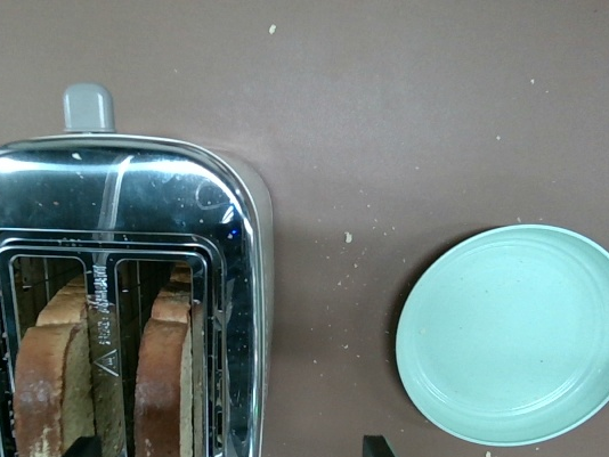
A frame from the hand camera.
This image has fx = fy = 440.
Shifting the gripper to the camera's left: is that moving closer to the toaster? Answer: yes
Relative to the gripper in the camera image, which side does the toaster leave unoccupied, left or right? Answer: right
